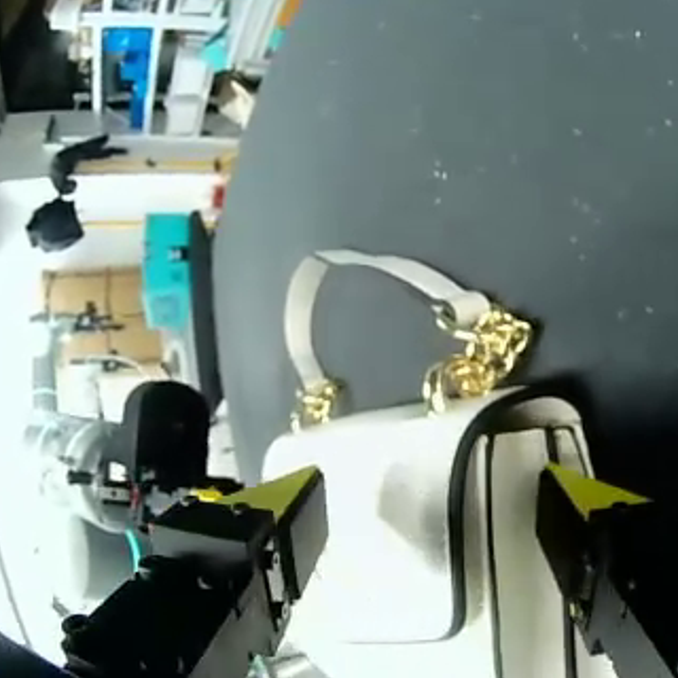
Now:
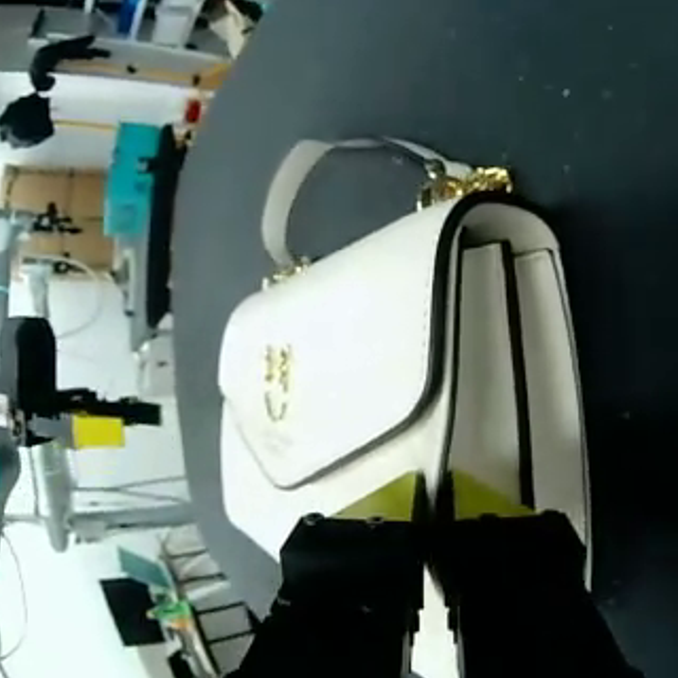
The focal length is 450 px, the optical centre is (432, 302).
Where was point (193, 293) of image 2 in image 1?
[242, 375]
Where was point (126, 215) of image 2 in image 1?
[167, 306]
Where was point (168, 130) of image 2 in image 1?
[196, 216]
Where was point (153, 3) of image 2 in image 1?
[160, 95]
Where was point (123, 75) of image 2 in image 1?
[144, 169]
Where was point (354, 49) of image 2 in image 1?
[368, 73]
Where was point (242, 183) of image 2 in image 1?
[273, 250]
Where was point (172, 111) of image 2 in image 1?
[198, 197]
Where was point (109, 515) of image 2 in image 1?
hidden
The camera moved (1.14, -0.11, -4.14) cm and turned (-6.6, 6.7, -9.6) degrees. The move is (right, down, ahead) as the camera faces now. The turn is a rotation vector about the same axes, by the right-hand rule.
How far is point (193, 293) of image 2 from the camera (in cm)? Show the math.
Match in image 1: (242, 375)
Lens distortion: too large to triangulate
Depth by eye ≈ 55.8 cm
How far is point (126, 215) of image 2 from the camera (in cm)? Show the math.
Match in image 1: (167, 306)
Lens distortion: too large to triangulate
Depth by eye ≈ 126.8 cm
